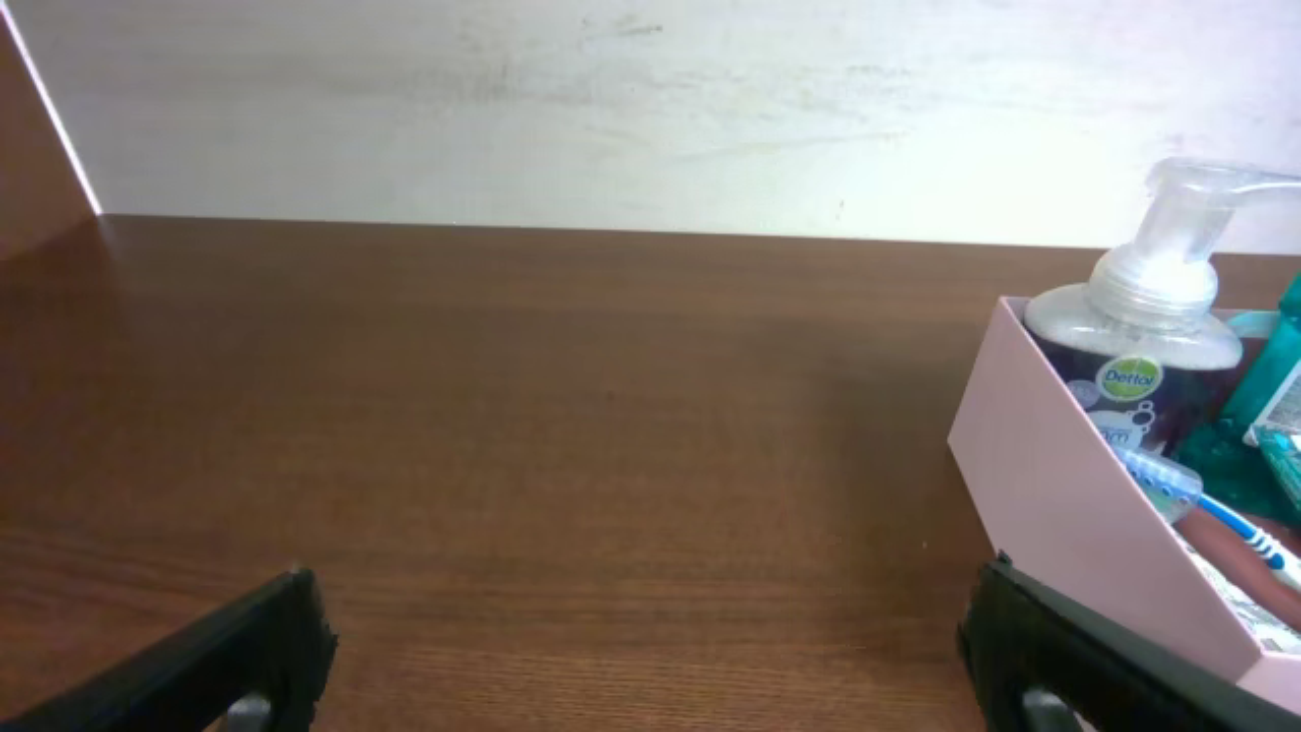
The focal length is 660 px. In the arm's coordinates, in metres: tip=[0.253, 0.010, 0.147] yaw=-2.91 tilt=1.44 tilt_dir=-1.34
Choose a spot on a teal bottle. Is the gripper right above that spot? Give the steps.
Teal bottle: at (1216, 450)
Where the gripper would land: below the picture
Error right in the picture ≈ 0.281 m
Error up in the picture ≈ 0.183 m
Picture right, in the arm's axes = (cos(yaw), sin(yaw)) = (cos(-2.91), sin(-2.91)) = (-0.973, -0.230)
Picture up, in the arm's axes = (-sin(yaw), cos(yaw)) = (0.230, -0.973)
Move = error right × picture right + error up × picture up = 0.281 × (-0.973, -0.230) + 0.183 × (0.230, -0.973) = (-0.231, -0.243) m
New position = tip + move = (0.253, 0.010) + (-0.231, -0.243) = (0.022, -0.233) m
Length of the move = √((-0.231)² + (-0.243)²) = 0.335 m
Lined up (within 0.02 m)? 0.335 ≥ 0.02, so no
